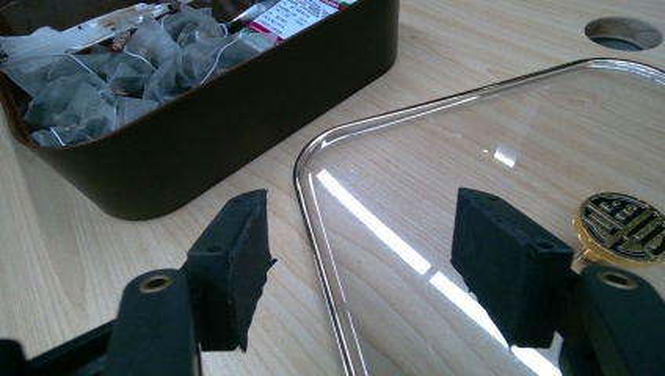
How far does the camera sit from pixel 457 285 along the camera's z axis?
15.7cm

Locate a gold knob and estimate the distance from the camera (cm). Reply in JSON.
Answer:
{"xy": [623, 224], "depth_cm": 13.6}

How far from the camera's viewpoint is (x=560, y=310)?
0.221 ft

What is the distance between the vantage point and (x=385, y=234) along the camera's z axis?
17.8cm

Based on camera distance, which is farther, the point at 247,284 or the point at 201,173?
the point at 201,173

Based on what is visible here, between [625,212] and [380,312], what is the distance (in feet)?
0.362

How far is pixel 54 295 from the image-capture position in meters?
0.179

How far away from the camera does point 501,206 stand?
85 millimetres

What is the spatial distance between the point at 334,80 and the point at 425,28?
0.402ft

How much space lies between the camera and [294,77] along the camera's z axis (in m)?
0.203

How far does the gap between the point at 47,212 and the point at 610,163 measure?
33.9 centimetres

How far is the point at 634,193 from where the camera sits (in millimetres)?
176

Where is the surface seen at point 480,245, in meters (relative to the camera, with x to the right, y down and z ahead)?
(0.037, 0.014, 0.085)

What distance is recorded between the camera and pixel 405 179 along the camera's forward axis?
0.198 metres

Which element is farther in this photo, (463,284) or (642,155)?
(642,155)

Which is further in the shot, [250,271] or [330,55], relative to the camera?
[330,55]

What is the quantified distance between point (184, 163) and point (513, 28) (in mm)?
276

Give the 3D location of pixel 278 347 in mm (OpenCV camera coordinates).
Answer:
(-24, 70, 150)
